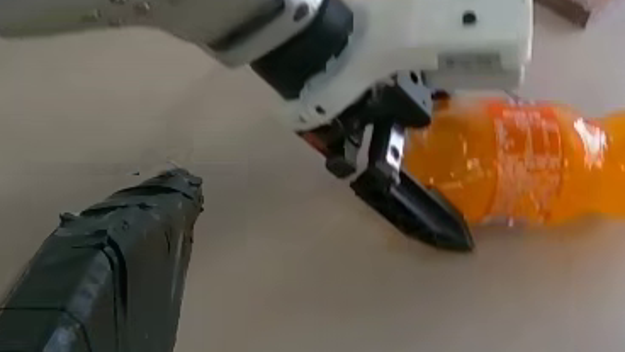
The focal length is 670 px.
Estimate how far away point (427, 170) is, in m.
0.332
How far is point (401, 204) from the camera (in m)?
0.318
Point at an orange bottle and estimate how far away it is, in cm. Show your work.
Location: (532, 164)
Opposite edges: (561, 106), (561, 221)
Apparent size = 221 - 106 = 115 px
Real size ≈ 5.9 cm
Depth = focal length · real size / apparent size = 670 · 5.9 / 115 = 34.4 cm
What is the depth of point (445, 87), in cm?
29.9
